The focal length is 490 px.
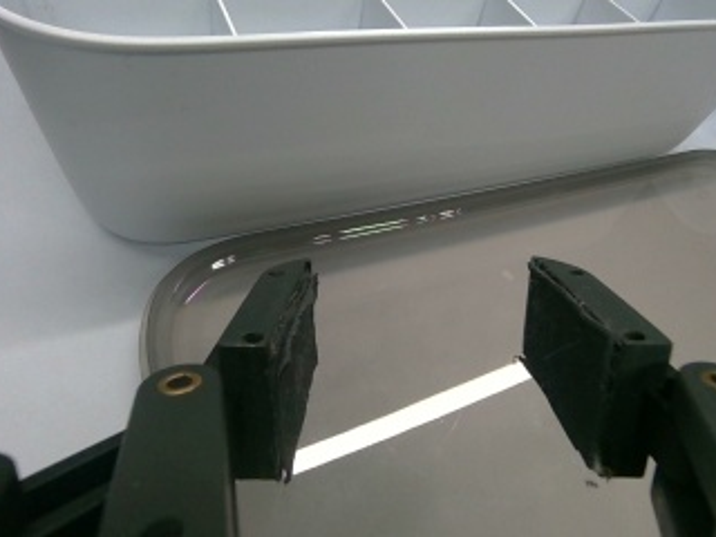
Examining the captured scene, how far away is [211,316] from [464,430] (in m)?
0.086

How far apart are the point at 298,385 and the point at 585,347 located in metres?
0.050

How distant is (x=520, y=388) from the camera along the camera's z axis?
0.158 meters

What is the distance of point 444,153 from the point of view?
0.579 feet

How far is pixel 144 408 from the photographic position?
0.062 meters

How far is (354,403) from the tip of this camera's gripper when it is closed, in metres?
0.049

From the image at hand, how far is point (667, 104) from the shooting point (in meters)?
0.207

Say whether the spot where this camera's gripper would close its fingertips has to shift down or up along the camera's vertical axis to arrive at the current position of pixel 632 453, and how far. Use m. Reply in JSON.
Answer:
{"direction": "down", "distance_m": 0.022}

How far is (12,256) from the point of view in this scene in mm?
159

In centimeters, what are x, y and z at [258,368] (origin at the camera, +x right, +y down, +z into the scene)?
(-1.4, 1.5, 7.1)

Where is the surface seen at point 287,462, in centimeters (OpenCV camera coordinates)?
(-1.1, 3.2, 7.9)

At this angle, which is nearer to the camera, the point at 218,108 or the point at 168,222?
the point at 218,108

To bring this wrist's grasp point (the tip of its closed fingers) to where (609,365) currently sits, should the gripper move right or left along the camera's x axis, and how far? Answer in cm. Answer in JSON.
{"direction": "right", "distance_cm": 2.6}

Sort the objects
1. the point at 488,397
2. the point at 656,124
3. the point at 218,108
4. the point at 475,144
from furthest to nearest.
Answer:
the point at 656,124, the point at 475,144, the point at 488,397, the point at 218,108

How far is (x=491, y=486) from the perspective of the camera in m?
0.137

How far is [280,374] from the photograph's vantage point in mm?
77

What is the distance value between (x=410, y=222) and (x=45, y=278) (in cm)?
12.8

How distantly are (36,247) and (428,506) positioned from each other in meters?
0.148

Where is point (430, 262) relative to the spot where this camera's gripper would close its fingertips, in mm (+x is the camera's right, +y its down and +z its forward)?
(15, -10, 71)

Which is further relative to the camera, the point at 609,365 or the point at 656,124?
the point at 656,124

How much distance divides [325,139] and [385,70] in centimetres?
2.8

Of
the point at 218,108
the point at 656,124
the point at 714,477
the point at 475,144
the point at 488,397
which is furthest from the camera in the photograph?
the point at 656,124

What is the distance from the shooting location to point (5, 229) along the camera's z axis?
16.5 centimetres

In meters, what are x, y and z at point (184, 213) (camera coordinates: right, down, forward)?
(-0.055, -0.017, 0.155)

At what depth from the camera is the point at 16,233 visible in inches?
6.48

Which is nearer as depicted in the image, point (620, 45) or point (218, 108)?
point (218, 108)

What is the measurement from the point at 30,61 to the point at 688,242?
250mm
